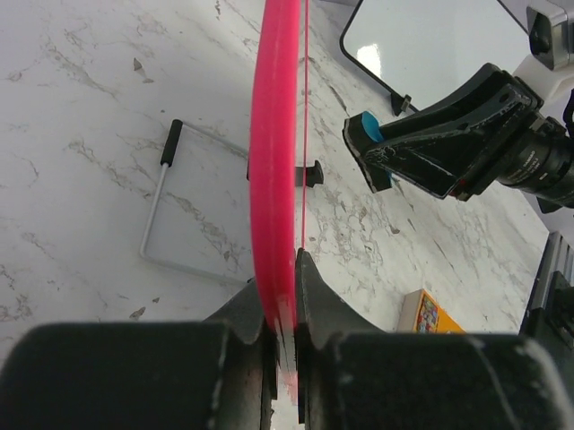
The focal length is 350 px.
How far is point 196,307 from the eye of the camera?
28.2cm

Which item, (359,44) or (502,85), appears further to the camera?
(359,44)

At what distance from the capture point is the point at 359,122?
0.959 feet

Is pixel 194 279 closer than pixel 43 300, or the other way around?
pixel 43 300

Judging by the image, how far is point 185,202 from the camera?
319mm

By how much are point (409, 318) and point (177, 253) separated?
0.269 metres

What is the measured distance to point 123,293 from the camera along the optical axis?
10.06 inches

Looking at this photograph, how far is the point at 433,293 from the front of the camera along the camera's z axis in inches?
18.72

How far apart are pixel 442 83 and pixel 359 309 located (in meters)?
0.508

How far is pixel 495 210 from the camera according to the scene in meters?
0.739

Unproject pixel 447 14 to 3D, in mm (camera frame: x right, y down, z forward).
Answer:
(294, -381, 655)

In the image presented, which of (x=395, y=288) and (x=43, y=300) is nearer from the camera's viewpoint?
(x=43, y=300)

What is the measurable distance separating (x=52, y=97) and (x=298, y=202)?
0.250 m

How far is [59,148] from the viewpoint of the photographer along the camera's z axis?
10.85 inches

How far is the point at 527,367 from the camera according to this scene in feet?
0.108

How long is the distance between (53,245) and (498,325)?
58.6 cm

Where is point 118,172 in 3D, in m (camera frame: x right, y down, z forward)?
(-0.146, -0.037, 0.295)
